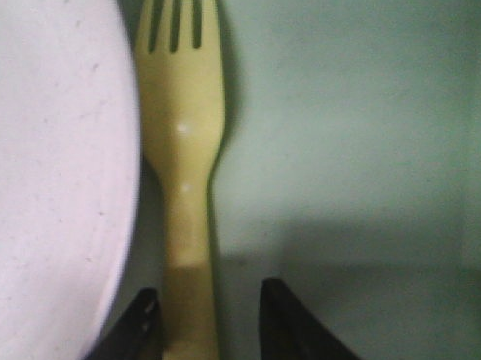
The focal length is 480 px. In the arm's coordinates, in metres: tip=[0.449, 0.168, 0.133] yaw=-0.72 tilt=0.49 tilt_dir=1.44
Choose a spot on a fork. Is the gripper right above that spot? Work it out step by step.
Fork: pixel (180, 71)
Going straight down, the gripper lands at: (230, 312)
Offset right in the image: about -0.009 m
Offset up in the image: about 0.063 m
Image right, in the arm's axes = (cos(yaw), sin(yaw)) = (cos(-0.72), sin(-0.72)) = (0.752, -0.659)
Image up, in the arm's axes = (-sin(yaw), cos(yaw)) = (0.659, 0.752)
Move = offset right * image right + offset up * image up = -0.009 * (0.752, -0.659) + 0.063 * (0.659, 0.752) = (0.035, 0.053) m
Target = tip + move = (0.449, 0.168) + (0.035, 0.053) = (0.484, 0.221) m
Distance to move = sqrt(0.035^2 + 0.053^2) = 0.064 m
Lined up (within 0.02 m)? 0.064 >= 0.02, so no
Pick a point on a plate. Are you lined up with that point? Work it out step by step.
Plate: pixel (20, 138)
Going straight down, the gripper lands at: (230, 312)
Offset right in the image: about -0.059 m
Offset up in the image: about 0.049 m
Image right, in the arm's axes = (cos(yaw), sin(yaw)) = (cos(-0.72), sin(-0.72)) = (0.752, -0.659)
Image up, in the arm's axes = (-sin(yaw), cos(yaw)) = (0.659, 0.752)
Move = offset right * image right + offset up * image up = -0.059 * (0.752, -0.659) + 0.049 * (0.659, 0.752) = (-0.012, 0.076) m
Target = tip + move = (0.449, 0.168) + (-0.012, 0.076) = (0.437, 0.244) m
Distance to move = sqrt((-0.012)^2 + 0.076^2) = 0.077 m
Lined up (within 0.02 m)? 0.077 >= 0.02, so no
